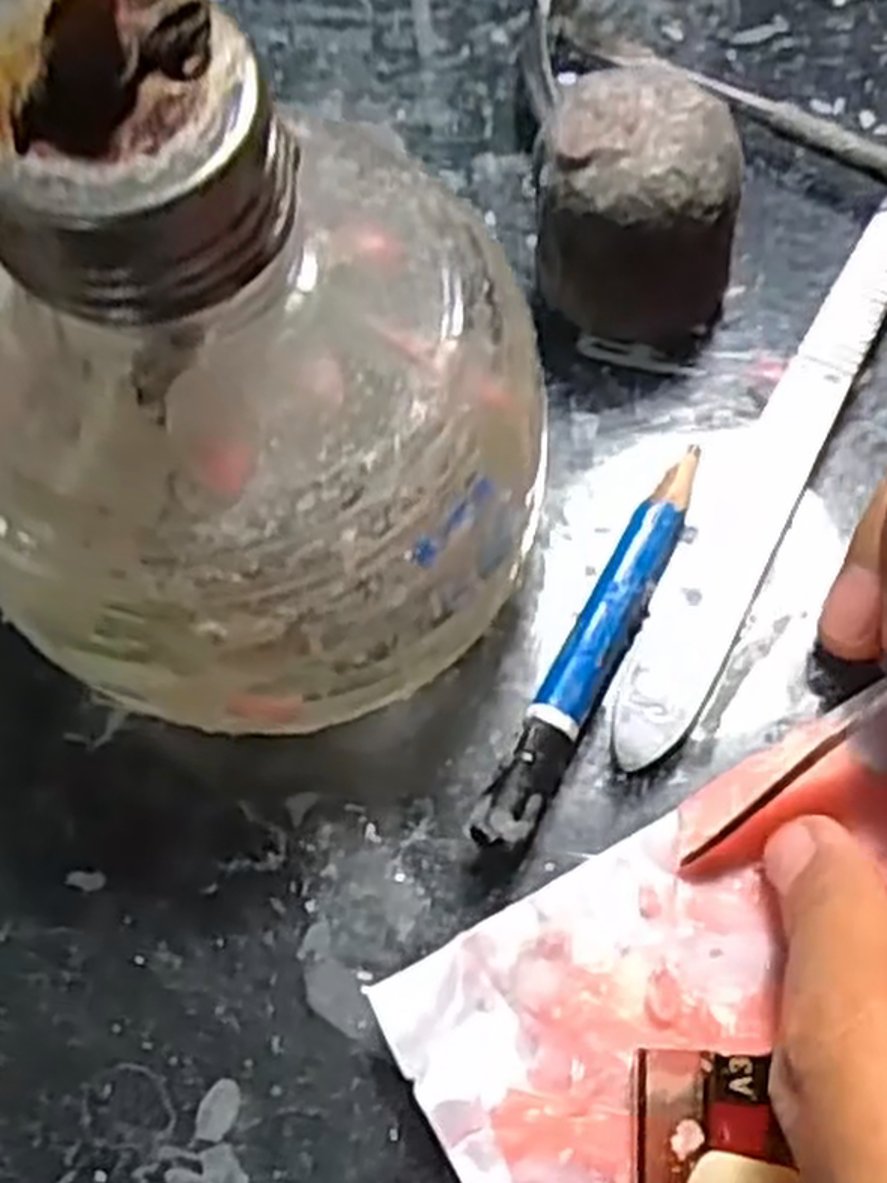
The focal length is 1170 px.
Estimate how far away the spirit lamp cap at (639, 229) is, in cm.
17.7
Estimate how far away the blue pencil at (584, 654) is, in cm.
16.4
